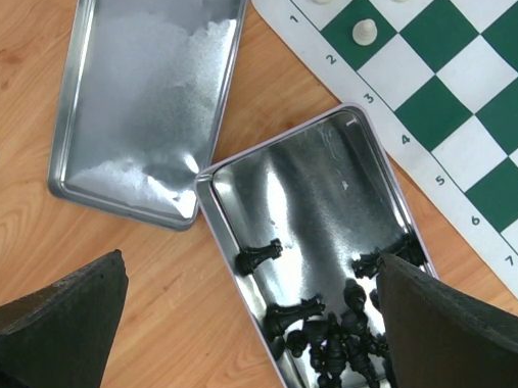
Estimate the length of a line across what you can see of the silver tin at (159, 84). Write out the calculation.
True span ~ 12.1 cm
Edges: (66, 66), (225, 98)
Span in the image = sqrt((225 - 66)**2 + (98 - 66)**2) = 162 px
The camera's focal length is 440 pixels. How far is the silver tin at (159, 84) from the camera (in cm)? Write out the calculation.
Depth = focal length * true span / span in the image = 440 * 12.1 / 162 = 32.9 cm
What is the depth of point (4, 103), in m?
0.34
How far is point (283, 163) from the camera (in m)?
0.31
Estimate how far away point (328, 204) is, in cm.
31.2
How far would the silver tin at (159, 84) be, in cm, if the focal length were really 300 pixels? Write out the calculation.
Depth = focal length * true span / span in the image = 300 * 12.1 / 162 = 22.4 cm
